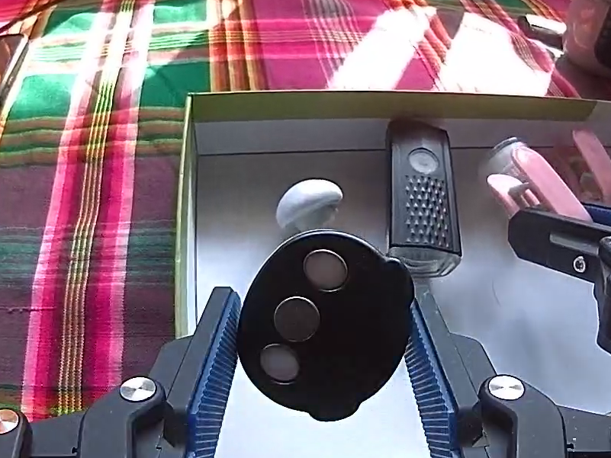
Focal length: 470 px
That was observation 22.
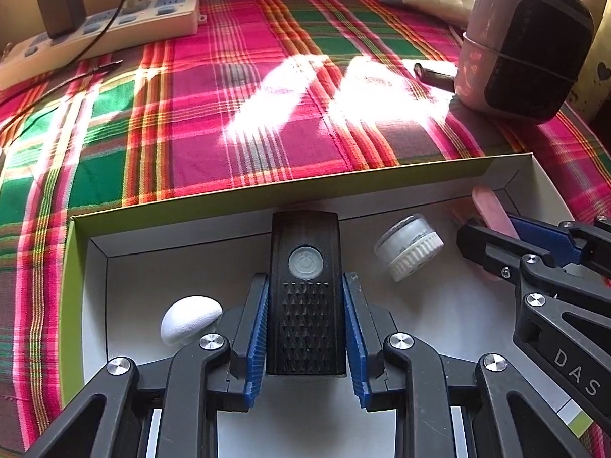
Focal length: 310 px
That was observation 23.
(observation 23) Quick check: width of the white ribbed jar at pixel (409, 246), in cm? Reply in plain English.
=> Looks like 2.5 centimetres.
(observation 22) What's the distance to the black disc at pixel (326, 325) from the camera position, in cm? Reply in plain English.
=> The depth is 10.9 centimetres.
